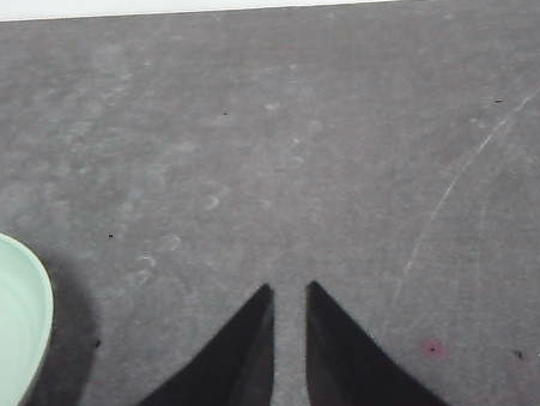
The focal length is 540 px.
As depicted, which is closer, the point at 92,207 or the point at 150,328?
the point at 150,328

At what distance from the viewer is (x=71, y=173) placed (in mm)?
400

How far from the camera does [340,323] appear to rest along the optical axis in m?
0.101

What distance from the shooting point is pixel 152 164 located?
40.0 centimetres

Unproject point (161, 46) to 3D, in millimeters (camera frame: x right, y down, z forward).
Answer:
(-122, -176, 600)

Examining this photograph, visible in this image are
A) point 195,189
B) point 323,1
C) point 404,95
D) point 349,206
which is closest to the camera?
point 349,206

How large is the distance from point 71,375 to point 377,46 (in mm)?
433

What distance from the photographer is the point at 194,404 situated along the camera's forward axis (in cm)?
7.7

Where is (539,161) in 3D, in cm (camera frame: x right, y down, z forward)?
(18.3, -2.9, 36.2)

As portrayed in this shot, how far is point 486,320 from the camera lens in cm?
26.2

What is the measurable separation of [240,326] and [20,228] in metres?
0.292

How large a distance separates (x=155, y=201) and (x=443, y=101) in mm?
250

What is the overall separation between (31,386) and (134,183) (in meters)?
0.181

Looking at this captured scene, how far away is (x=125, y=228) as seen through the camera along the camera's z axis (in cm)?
34.2

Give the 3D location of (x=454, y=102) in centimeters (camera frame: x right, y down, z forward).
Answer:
(15.2, -8.3, 43.9)

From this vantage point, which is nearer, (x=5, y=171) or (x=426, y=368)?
(x=426, y=368)

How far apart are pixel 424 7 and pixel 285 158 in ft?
1.195

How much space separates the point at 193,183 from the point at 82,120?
15.1 cm

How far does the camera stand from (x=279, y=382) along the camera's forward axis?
245mm

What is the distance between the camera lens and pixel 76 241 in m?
0.336

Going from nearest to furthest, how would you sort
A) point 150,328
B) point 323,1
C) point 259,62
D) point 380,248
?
1. point 150,328
2. point 380,248
3. point 259,62
4. point 323,1

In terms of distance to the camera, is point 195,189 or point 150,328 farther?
point 195,189

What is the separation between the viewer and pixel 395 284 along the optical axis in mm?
285
